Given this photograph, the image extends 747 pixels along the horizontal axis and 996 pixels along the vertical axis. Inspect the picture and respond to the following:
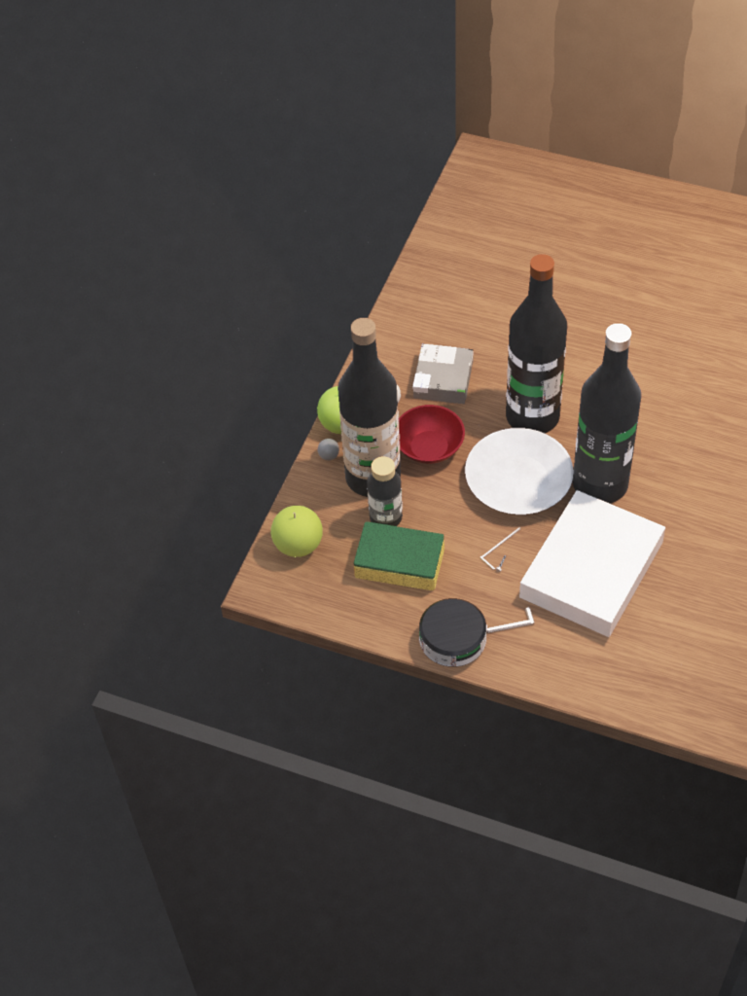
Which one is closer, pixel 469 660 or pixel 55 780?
pixel 469 660

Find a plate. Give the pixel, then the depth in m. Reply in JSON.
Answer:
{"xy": [518, 471], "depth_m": 2.244}

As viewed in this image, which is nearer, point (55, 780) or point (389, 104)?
point (55, 780)

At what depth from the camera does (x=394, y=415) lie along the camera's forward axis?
6.966 feet

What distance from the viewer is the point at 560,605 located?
209.1 cm

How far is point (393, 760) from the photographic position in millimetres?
3045

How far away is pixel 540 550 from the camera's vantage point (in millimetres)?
2129

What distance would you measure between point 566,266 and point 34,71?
2.250 m

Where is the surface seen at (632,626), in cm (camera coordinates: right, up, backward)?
(33.0, -16.4, -209.7)

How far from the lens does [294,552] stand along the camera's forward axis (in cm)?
214.7

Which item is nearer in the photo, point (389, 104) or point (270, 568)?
point (270, 568)

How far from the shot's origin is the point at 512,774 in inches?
118.81

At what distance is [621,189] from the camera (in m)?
2.565

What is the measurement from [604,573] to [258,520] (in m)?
1.382

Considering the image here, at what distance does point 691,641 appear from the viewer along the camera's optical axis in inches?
81.91

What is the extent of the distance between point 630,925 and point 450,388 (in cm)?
83.2

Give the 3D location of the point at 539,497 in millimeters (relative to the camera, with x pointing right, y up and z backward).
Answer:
(223, 1, -2217)

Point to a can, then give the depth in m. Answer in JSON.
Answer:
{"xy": [452, 632], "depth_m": 2.061}

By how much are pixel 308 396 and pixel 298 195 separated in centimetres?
62.7
